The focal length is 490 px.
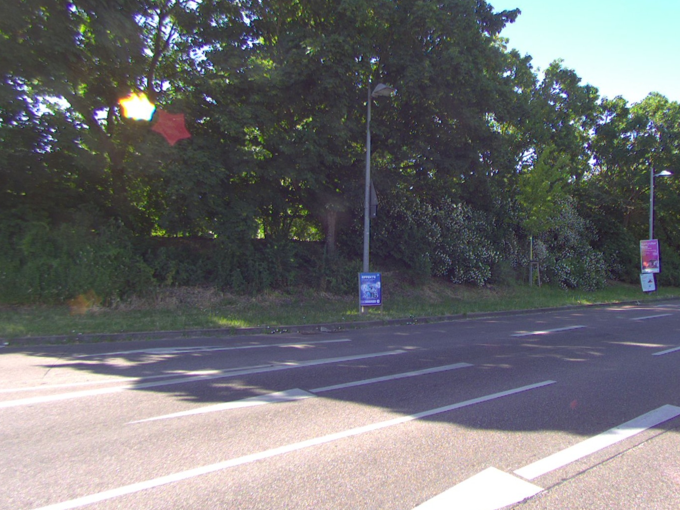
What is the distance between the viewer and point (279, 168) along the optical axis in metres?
13.8

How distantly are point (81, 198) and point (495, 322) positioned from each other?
13323 millimetres

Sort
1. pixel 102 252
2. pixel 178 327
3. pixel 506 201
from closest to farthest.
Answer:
pixel 178 327 → pixel 102 252 → pixel 506 201

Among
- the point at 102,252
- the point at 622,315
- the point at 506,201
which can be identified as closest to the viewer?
the point at 102,252

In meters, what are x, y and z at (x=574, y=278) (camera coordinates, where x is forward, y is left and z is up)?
(22.60, -11.21, -1.08)

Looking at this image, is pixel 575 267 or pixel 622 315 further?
pixel 575 267

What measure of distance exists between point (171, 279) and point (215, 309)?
179 cm

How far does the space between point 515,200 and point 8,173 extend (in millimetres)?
21582

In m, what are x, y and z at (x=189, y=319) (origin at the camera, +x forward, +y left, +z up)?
(11.56, 3.46, -1.45)

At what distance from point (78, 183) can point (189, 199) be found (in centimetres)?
496

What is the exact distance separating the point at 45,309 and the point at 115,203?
510 centimetres

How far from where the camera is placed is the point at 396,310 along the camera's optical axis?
14.1 metres

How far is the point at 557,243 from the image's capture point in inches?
998

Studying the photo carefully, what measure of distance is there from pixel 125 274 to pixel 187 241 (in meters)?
4.00

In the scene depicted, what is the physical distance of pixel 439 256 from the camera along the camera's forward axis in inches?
781

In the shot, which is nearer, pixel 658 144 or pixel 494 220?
pixel 494 220

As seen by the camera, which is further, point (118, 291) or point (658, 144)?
point (658, 144)

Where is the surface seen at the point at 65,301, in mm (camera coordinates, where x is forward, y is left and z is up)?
(12314, 6570, -1086)

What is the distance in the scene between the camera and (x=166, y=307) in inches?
507

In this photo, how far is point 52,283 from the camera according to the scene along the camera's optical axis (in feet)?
40.4

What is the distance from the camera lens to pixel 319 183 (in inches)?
586

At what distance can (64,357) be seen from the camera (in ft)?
26.6

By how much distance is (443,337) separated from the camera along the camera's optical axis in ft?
34.0
